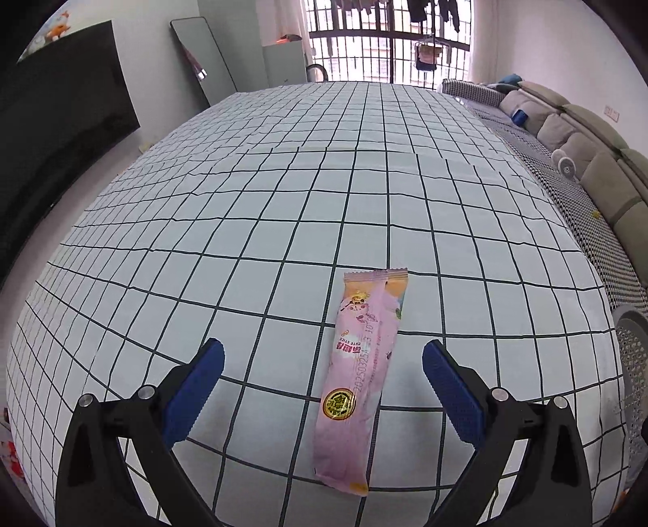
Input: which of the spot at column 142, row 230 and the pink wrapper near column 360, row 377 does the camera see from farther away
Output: the spot at column 142, row 230
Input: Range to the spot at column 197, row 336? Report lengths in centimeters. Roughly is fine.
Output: approx. 15 centimeters
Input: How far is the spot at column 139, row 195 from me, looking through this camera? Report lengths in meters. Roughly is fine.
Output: approx. 0.30 meters
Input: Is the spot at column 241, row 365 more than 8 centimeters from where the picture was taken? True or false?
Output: true
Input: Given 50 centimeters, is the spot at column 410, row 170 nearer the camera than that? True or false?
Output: true
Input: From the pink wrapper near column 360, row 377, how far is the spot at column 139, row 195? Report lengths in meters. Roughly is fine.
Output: approx. 0.40 meters
